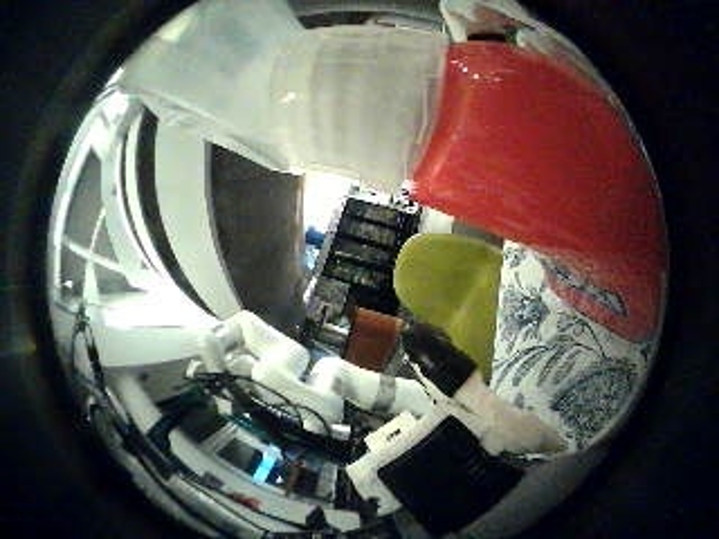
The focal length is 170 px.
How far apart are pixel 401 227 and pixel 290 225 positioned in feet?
7.931

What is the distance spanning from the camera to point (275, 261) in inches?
108.30

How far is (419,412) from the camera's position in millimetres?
324

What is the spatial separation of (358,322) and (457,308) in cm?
201.9

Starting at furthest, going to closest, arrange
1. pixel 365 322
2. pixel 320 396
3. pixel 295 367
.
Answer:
pixel 365 322 > pixel 295 367 > pixel 320 396

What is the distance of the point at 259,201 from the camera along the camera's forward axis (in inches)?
74.26

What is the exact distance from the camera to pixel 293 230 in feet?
9.830

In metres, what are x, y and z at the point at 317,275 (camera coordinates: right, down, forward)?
(-0.852, 0.192, 3.685)

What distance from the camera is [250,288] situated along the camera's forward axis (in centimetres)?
228.8

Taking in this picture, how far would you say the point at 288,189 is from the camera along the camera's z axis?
94.42 inches

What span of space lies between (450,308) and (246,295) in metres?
2.540

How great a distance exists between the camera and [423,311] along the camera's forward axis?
0.880 meters

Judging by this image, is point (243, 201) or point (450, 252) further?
point (243, 201)

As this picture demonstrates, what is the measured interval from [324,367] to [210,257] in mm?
2010

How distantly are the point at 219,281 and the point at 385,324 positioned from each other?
8.161ft

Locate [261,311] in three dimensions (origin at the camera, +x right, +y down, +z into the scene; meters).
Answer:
(-1.674, 0.787, 2.729)

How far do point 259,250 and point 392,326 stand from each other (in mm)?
2334

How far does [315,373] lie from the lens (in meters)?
0.362

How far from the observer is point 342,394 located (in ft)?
1.072

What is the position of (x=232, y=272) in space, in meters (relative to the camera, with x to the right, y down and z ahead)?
(-1.538, 0.081, 1.832)

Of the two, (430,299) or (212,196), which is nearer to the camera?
(430,299)

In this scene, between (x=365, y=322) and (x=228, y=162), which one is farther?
(x=365, y=322)

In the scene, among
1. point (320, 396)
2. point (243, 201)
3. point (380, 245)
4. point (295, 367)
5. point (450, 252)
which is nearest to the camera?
point (320, 396)
